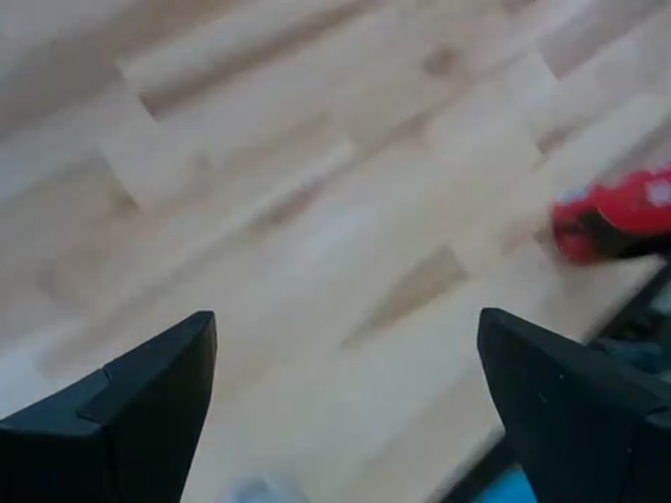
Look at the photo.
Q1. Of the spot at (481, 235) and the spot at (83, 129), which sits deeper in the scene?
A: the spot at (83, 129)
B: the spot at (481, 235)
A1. B

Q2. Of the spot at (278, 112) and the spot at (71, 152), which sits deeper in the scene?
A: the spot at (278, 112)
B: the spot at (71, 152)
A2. A

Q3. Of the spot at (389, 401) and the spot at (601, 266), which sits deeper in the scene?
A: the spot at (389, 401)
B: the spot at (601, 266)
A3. B

